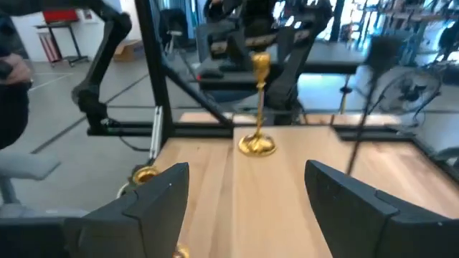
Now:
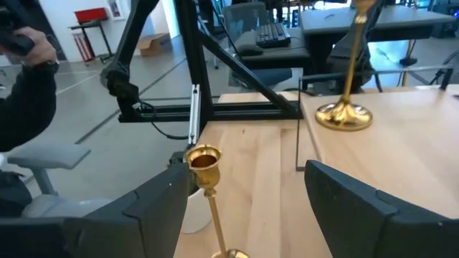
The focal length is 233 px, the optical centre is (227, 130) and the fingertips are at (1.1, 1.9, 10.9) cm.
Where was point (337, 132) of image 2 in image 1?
[249, 158]
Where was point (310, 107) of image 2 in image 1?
[238, 136]
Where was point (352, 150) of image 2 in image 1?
[255, 174]
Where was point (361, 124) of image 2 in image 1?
[267, 152]
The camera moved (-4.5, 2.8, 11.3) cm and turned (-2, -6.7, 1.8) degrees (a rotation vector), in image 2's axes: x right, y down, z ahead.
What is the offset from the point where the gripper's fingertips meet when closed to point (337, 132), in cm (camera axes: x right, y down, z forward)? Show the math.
Match in image 1: (249, 158)
Lens distortion: small
Without the rotation = (249, 158) rotated by (2, 6.7, -1.8) degrees = (278, 149)
Disparity in x = 278 − 337 = -59 px
Pixels from centre = 278 − 227 = 51 px
Depth = (focal length × move right − pixels from centre × move ahead) ÷ disparity = (233 × (-4.5) − 51 × 11.3) ÷ (-59) = (-1048.5 − 576.3) ÷ (-59) = -1624.8 ÷ (-59) = 27.5 cm
Right of the camera = (x − centre x) × depth ÷ focal length = (337 − 227) × 27.5 ÷ 233 = 13.0 cm
Down from the camera = (y − centre y) × depth ÷ focal length = (132 − 130) × 27.5 ÷ 233 = 0.2 cm
From the fingertips = (right, down, depth) − fingertips = (13.0, 0.2, 27.5) − (1.1, 1.9, 10.9) = (11.9, -1.7, 16.6) cm
Between the fingers? no
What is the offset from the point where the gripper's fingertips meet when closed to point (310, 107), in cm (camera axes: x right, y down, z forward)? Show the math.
Match in image 1: (238, 136)
Lens distortion: small
Without the rotation = (238, 136) rotated by (2, 6.7, -1.8) degrees = (266, 127)
Disparity in x = 266 − 310 = -44 px
Pixels from centre = 266 − 227 = 39 px
Depth = (focal length × move right − pixels from centre × move ahead) ÷ disparity = (233 × (-4.5) − 39 × 11.3) ÷ (-44) = (-1048.5 − 440.7) ÷ (-44) = -1489.2 ÷ (-44) = 33.8 cm
Right of the camera ≈ 12.1 cm
Down from the camera ≈ -3.5 cm
From the fingertips = (right, down, depth) − fingertips = (12.1, -3.5, 33.8) − (1.1, 1.9, 10.9) = (11.0, -5.4, 22.9) cm
Between the fingers? no
